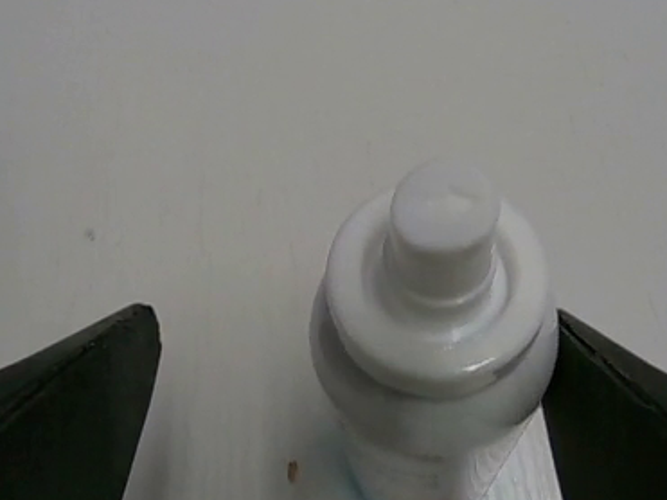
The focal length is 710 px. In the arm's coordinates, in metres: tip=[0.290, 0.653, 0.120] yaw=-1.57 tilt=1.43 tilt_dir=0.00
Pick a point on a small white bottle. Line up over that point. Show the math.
Small white bottle: at (435, 317)
Spot straight below the gripper: (344, 324)
Error right in the picture ≈ 0.016 m
Error up in the picture ≈ -0.018 m
Picture right, in the arm's axes = (cos(yaw), sin(yaw)) = (cos(-1.57), sin(-1.57)) = (0.001, -1.000)
Picture up, in the arm's axes = (-sin(yaw), cos(yaw)) = (1.000, 0.001)
Move = error right × picture right + error up × picture up = 0.016 × (0.001, -1.000) + (-0.018) × (1.000, 0.001) = (-0.018, -0.016) m
Goal = tip + move = (0.290, 0.653) + (-0.018, -0.016) = (0.272, 0.637) m
Length of the move = √((-0.018)² + (-0.016)²) = 0.024 m
Lined up before moving (within 0.02 m)? 0.024 ≥ 0.02, so no
